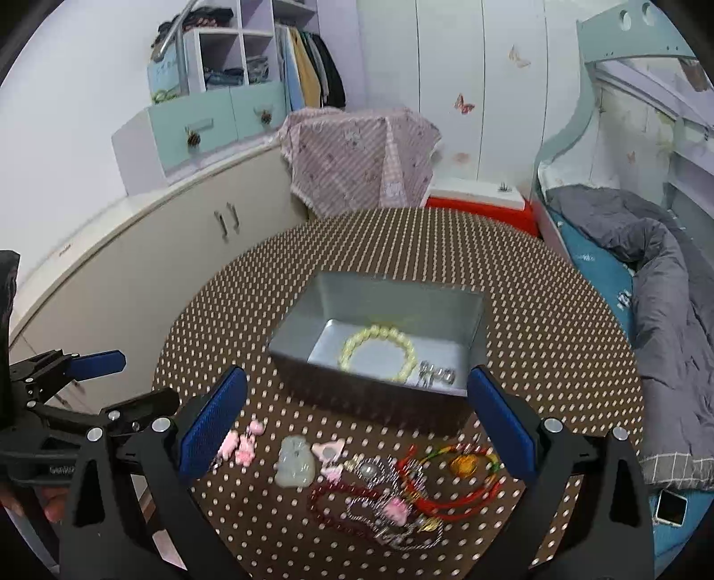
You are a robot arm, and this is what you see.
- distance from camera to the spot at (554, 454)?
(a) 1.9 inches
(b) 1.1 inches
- (a)
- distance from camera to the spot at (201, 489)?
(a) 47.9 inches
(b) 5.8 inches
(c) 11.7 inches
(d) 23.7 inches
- (b)
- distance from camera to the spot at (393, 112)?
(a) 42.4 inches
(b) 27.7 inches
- (a)
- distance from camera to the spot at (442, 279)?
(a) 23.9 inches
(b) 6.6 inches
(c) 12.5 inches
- (c)
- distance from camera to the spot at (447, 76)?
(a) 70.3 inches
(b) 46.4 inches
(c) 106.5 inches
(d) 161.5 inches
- (b)
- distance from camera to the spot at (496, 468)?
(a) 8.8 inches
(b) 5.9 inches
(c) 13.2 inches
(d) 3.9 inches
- (b)
